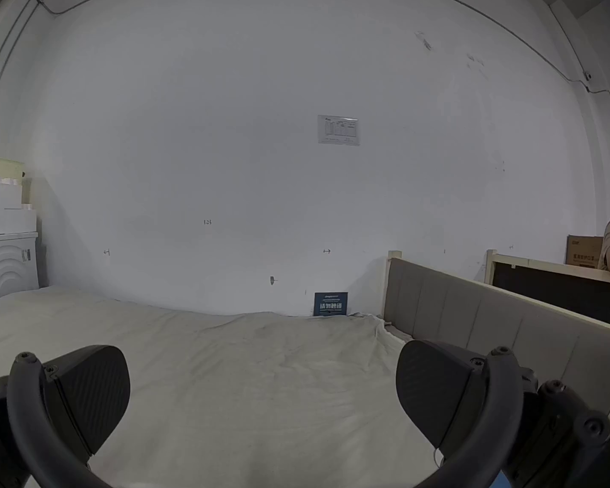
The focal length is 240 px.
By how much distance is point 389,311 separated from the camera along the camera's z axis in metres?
1.111

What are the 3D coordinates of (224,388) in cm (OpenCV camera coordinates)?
(-20.8, 40.8, 57.4)

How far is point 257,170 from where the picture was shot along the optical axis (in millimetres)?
1164

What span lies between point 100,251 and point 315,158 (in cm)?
135.7

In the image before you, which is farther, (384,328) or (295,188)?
(295,188)

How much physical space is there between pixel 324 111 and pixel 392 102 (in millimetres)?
444

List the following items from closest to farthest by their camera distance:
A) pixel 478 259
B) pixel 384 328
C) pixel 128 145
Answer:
pixel 384 328 → pixel 128 145 → pixel 478 259

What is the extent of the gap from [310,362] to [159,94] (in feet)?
5.077

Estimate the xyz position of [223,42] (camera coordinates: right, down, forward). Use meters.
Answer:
(-0.443, -1.215, 1.055)

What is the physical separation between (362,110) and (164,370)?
1498mm

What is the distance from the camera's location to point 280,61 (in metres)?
1.118

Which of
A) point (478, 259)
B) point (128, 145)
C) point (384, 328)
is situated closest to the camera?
point (384, 328)

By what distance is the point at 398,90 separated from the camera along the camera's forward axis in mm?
1228

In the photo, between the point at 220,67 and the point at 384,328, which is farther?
the point at 220,67

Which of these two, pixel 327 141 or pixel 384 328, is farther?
pixel 327 141

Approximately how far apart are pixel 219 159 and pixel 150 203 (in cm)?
45.1

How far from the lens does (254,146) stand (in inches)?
45.30

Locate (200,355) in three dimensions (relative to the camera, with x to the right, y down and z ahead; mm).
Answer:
(-341, 390, 722)

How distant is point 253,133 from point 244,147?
0.296ft

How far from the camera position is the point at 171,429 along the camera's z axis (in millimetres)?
384

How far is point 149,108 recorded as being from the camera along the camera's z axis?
104.3 cm

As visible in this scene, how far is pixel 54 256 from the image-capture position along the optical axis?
40.09 inches

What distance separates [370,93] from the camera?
120.6cm
